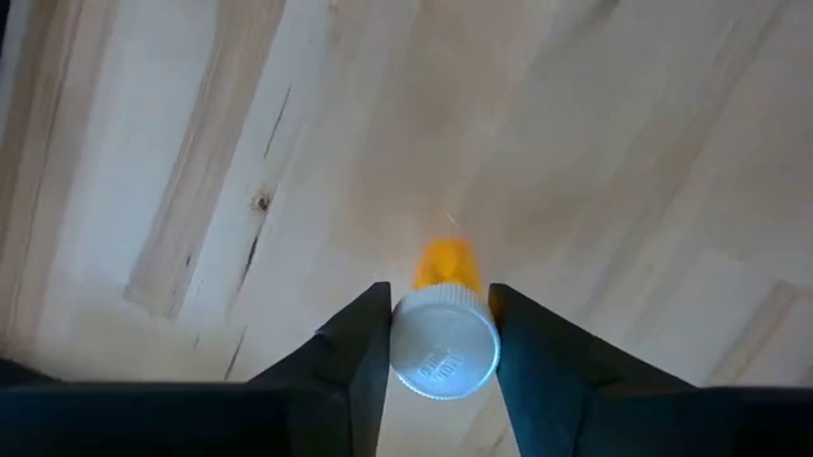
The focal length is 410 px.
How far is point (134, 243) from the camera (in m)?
0.178
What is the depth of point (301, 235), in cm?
17.3
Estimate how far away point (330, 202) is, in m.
0.169
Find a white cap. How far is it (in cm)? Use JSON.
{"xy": [445, 337], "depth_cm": 9.4}
